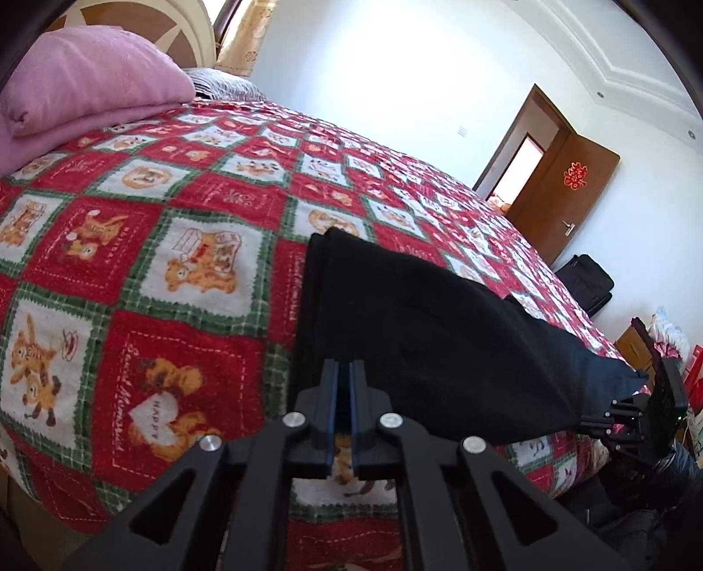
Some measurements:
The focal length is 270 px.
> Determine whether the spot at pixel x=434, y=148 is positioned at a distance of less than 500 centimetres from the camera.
Yes
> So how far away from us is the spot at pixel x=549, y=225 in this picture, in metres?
Roughly 2.167 metres.
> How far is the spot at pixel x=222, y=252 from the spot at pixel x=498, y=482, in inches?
7.2 inches or so.
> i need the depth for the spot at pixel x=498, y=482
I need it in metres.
Somewhere near 0.051 metres.
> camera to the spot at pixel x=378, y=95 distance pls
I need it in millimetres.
It's 1791 millimetres away.
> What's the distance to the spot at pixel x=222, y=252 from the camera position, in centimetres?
16.3 centimetres from the camera.
